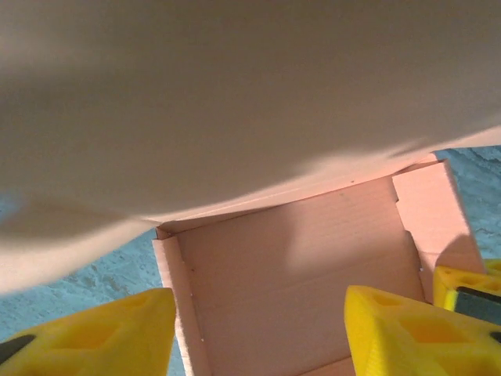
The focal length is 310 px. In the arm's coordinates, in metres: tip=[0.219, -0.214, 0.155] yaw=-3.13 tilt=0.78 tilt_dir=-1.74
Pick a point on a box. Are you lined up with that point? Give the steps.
Box: pixel (260, 278)
Where the gripper would land if it went straight down: (231, 297)
Gap right in the image ≈ 0.016 m
Gap up in the image ≈ 0.011 m
Image right, in the arm's axes = (cos(yaw), sin(yaw)) = (cos(-3.13), sin(-3.13)) = (-1.000, -0.012)
Image up, in the arm's axes = (-sin(yaw), cos(yaw)) = (0.012, -1.000)
Move = gap right × image right + gap up × image up = 0.016 × (-1.000, -0.012) + 0.011 × (0.012, -1.000) = (-0.016, -0.011) m
New position = tip + move = (0.219, -0.214) + (-0.016, -0.011) = (0.203, -0.225) m
Distance to move = √((-0.016)² + (-0.011)²) = 0.019 m
Lined up (within 0.02 m)? 0.019 < 0.02, so yes
